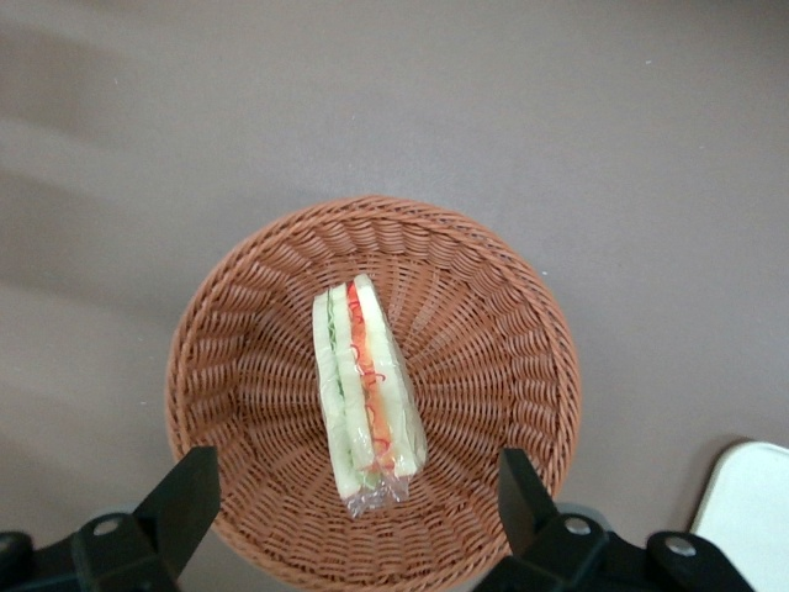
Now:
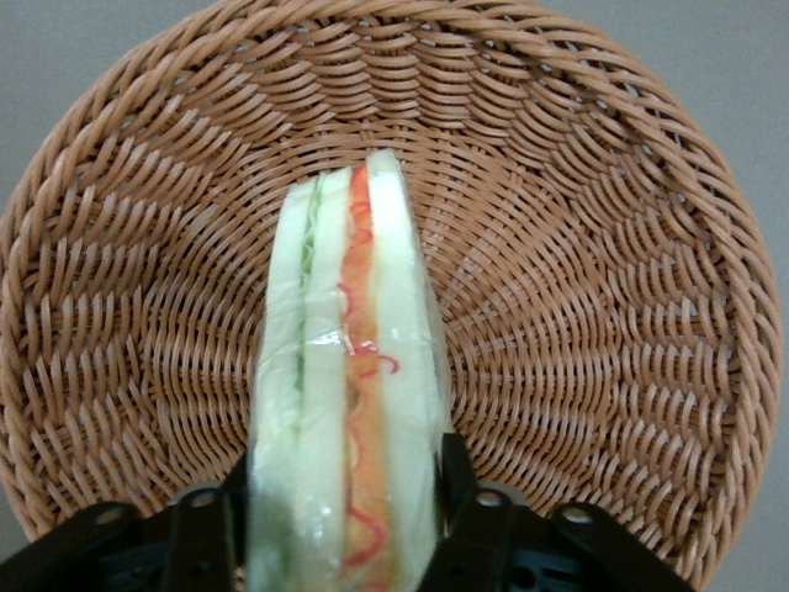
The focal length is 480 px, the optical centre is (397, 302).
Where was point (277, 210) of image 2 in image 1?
[309, 309]
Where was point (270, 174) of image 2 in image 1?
[302, 289]
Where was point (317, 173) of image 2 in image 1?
[328, 286]
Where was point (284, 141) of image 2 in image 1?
[307, 270]
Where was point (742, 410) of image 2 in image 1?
[560, 387]
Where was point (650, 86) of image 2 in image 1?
[485, 235]
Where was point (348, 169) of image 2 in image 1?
[344, 284]
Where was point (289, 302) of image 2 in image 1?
[328, 357]
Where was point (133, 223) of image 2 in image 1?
[233, 325]
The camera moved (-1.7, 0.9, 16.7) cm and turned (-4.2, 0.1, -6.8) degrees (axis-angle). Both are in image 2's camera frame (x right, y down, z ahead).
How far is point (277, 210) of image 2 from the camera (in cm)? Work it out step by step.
Match in image 1: (309, 309)
Lens distortion: small
Without the rotation = (309, 309) rotated by (4.2, -0.1, 6.8) degrees = (310, 263)
Disparity in y = 263 - 210 = 53 px
Pixels from centre = 263 - 302 = -39 px
Depth = (focal length * move down - pixels from centre * move ahead) / disparity = (480 * 0.9 - (-39) * 16.7) / 53 = (432 - (-651.3)) / 53 = 1083.3 / 53 = 20.4 cm
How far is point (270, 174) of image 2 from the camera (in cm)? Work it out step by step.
Match in image 1: (302, 289)
Lens distortion: small
Without the rotation = (302, 289) rotated by (4.2, -0.1, 6.8) degrees = (305, 242)
Disparity in y = 242 - 174 = 68 px
Pixels from centre = 242 - 302 = -60 px
Depth = (focal length * move down - pixels from centre * move ahead) / disparity = (480 * 0.9 - (-60) * 16.7) / 68 = (432 - (-1002)) / 68 = 1434 / 68 = 21.1 cm
